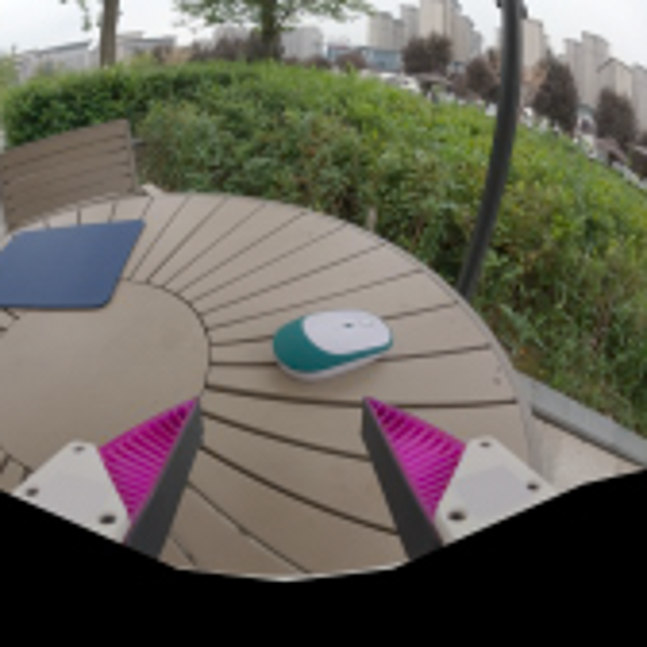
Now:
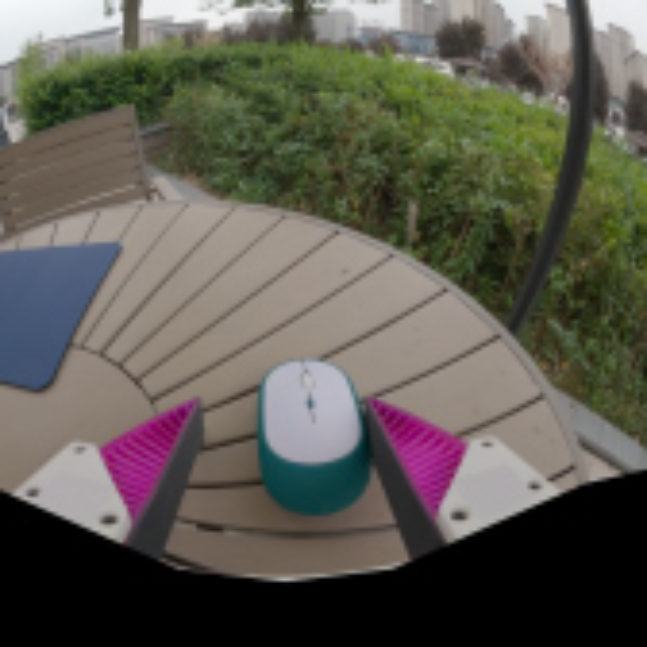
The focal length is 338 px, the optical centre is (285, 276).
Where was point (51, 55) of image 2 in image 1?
[25, 67]
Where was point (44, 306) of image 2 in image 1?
[86, 262]
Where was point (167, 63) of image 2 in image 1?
[142, 79]
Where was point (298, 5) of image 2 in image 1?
[268, 24]
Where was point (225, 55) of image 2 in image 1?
[197, 73]
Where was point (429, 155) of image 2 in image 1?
[386, 166]
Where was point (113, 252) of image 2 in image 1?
[138, 226]
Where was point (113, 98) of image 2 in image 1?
[90, 113]
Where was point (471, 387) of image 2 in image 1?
[400, 298]
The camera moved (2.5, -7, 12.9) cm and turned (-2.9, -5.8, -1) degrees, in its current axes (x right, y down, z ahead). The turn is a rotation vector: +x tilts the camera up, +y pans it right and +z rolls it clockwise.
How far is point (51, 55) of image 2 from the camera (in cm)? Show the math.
In image 1: (25, 67)
Lens distortion: too large to triangulate
Depth ≈ 317.3 cm
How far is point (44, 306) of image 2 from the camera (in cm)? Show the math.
In image 1: (86, 262)
Lens distortion: too large to triangulate
Depth ≈ 26.7 cm
